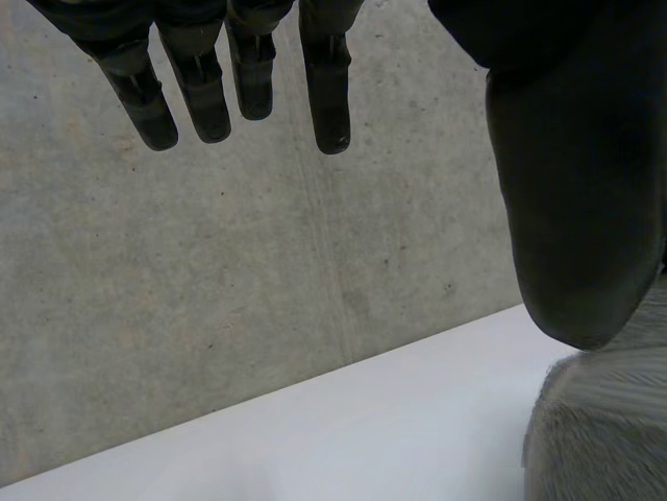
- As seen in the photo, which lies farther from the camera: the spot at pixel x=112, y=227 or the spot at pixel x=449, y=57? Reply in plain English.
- Of the two, the spot at pixel x=112, y=227 and the spot at pixel x=449, y=57, the farther is the spot at pixel x=449, y=57.
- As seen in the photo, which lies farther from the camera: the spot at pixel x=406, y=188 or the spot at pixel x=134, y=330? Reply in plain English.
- Of the two, the spot at pixel x=406, y=188 and the spot at pixel x=134, y=330, the farther is the spot at pixel x=406, y=188.
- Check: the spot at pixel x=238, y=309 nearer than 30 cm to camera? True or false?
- False
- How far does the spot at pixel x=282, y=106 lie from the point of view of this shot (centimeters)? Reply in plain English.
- The z-distance from the camera to the spot at pixel x=282, y=106 is 61.7 cm.
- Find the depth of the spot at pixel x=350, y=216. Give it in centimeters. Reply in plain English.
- The spot at pixel x=350, y=216 lies at roughly 66.7 cm from the camera.
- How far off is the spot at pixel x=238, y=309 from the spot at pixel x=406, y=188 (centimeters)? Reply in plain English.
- From the spot at pixel x=406, y=188 to the spot at pixel x=238, y=309 it is 34.1 cm.
